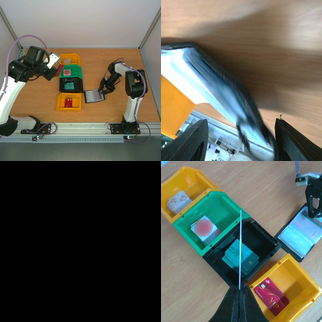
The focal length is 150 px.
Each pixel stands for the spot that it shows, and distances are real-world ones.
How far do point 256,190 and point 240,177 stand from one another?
0.078 meters

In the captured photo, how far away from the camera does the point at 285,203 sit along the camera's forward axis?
1.597ft

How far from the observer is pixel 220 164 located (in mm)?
525

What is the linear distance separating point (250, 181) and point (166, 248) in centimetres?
35.4

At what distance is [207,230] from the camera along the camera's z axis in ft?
1.379

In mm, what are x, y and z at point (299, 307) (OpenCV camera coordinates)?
(134, 153, 341)

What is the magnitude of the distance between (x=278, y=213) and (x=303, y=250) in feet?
0.457

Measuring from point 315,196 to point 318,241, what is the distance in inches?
5.71

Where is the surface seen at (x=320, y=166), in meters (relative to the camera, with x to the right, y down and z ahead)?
(0.282, -0.267, 0.526)

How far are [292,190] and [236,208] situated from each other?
0.212 m

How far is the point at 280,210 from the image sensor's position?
480 millimetres

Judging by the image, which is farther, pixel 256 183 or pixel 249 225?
pixel 256 183

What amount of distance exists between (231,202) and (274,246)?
0.183 metres

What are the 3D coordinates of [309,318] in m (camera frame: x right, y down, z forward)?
(0.184, 0.207, 0.399)

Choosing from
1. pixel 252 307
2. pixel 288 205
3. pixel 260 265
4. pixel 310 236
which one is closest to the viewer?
pixel 252 307

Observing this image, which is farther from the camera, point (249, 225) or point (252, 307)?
point (249, 225)

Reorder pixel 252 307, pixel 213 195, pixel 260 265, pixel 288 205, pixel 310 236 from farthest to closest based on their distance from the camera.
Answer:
pixel 288 205
pixel 310 236
pixel 213 195
pixel 260 265
pixel 252 307

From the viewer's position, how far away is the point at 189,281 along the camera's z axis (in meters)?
0.420

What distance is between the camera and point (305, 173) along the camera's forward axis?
1.702 feet

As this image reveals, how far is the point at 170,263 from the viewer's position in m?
0.432

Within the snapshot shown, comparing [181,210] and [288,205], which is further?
[288,205]

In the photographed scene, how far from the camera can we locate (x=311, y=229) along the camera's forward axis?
45.3 cm

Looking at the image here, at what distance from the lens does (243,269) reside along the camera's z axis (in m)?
0.412
